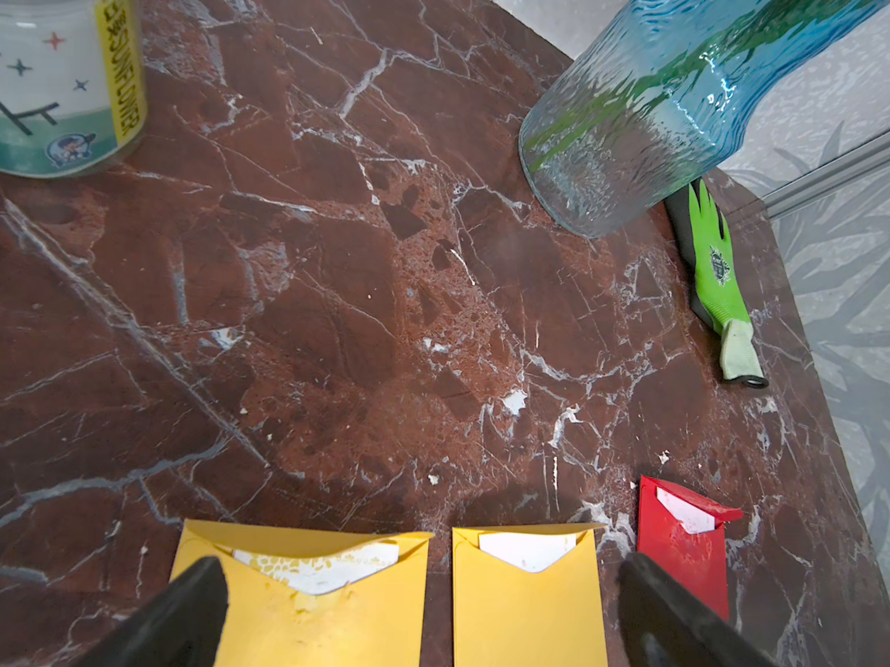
To slide the red envelope at (691, 555) away from the centre of the photo, which side of it should I push, right or left?
Answer:
left
To list the red envelope at (691, 555) ahead of the thin envelope at (530, 649) when naming things across the image from one edge to the other, which edge, left or right, do you begin at?
Answer:
right
